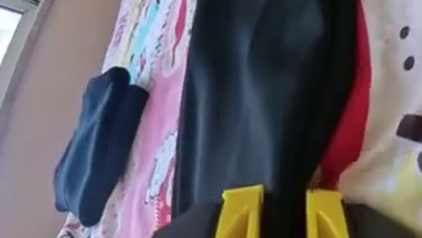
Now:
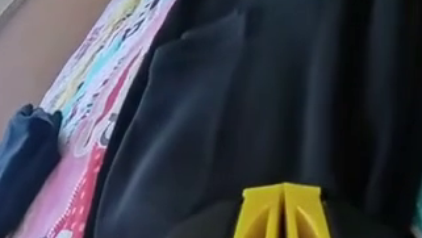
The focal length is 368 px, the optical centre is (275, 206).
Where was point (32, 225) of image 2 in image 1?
[144, 149]
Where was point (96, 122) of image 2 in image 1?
[175, 47]
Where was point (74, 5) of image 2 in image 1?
[85, 20]
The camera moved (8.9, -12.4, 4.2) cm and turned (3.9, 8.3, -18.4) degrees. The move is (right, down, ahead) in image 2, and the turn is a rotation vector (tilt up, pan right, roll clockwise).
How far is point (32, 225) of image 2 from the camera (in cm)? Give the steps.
Match in image 1: (144, 149)
Lens distortion: too large to triangulate
Depth by eye ~ 38.5 cm
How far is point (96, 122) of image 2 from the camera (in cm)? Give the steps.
Match in image 1: (175, 47)
Lens distortion: too large to triangulate
Depth by eye ~ 41.8 cm
